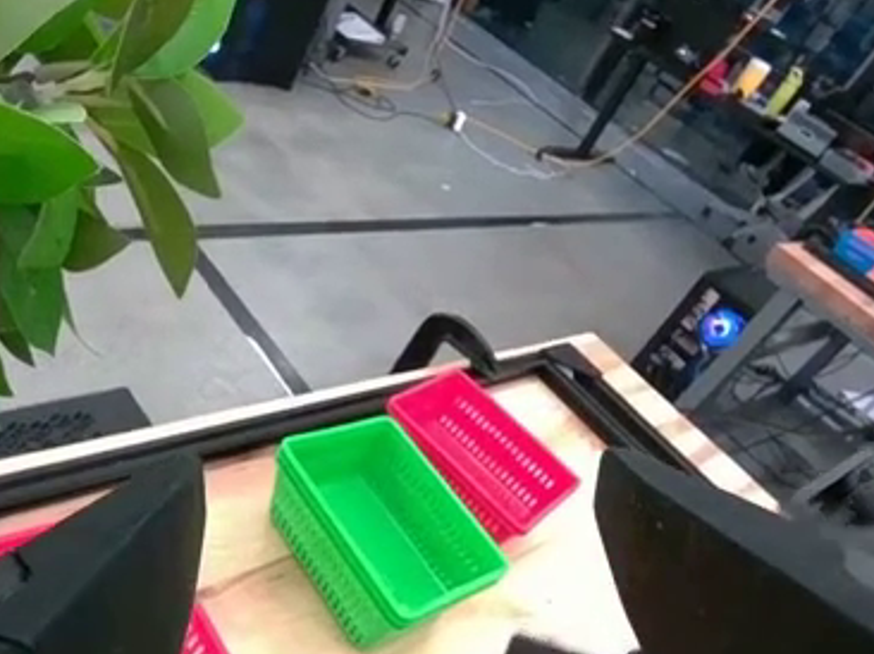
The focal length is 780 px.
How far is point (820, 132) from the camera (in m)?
3.693
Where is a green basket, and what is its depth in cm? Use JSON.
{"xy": [399, 557], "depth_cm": 60.1}
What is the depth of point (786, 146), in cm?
376.4
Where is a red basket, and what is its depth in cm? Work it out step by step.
Location: (509, 478)
Edge pixels: (424, 385), (542, 516)
Size in pixels = √((542 − 424)² + (516 − 385)²) = 176 px
Actual size ≈ 15.7 cm
Depth = focal length × actual size / size in pixels = 780 × 15.7 / 176 = 69.6 cm
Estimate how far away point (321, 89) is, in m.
4.088
